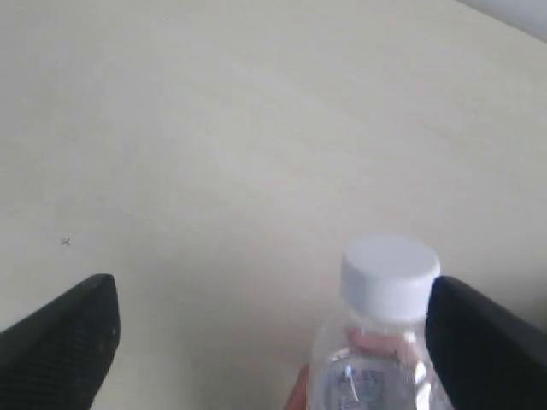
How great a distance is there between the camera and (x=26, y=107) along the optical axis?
0.382 metres

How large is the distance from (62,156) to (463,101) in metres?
0.378

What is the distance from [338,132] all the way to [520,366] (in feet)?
1.083

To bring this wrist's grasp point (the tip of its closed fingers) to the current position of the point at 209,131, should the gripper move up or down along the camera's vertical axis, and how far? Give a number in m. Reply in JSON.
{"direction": "up", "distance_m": 0.087}

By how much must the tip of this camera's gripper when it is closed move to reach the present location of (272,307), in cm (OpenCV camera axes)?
(-0.2, 7.1, 24.7)

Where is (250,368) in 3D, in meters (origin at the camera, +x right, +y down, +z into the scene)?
(-0.018, 0.152, 0.356)

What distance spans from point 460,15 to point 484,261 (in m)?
0.244

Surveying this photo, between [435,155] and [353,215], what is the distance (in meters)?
0.099

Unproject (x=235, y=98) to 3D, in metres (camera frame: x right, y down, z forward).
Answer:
(-0.035, -0.084, 0.397)

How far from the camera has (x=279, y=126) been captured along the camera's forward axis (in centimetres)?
39.6

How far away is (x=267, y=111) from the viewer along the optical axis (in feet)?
1.304

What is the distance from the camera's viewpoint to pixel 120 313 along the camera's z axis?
35.8 cm

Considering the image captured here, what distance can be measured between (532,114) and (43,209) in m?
0.464

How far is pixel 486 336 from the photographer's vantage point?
0.301 feet

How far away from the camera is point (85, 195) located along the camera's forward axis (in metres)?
0.373

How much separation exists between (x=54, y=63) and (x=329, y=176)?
273 millimetres

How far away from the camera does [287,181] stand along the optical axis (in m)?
0.388

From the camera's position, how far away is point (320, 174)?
0.391 metres

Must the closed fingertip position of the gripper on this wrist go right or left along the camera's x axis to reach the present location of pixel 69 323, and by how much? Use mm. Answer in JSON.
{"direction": "left", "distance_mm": 46}

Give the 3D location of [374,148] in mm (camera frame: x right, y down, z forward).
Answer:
(97, -38, 398)

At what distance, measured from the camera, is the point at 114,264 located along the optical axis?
1.197 ft

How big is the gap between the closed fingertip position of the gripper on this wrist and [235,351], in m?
0.262
